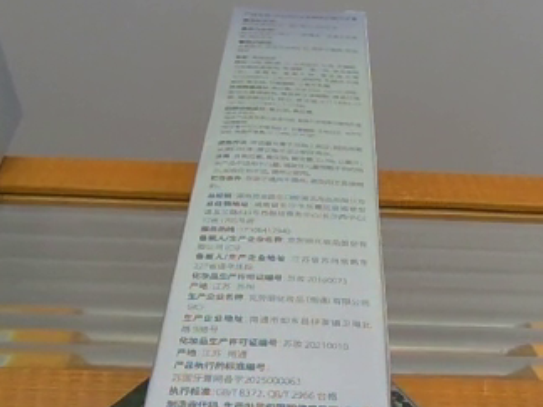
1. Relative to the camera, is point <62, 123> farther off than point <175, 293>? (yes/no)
yes
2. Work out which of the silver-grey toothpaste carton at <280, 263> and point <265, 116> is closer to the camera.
the silver-grey toothpaste carton at <280, 263>
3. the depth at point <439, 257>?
19.8 cm
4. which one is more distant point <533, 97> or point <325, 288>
point <533, 97>
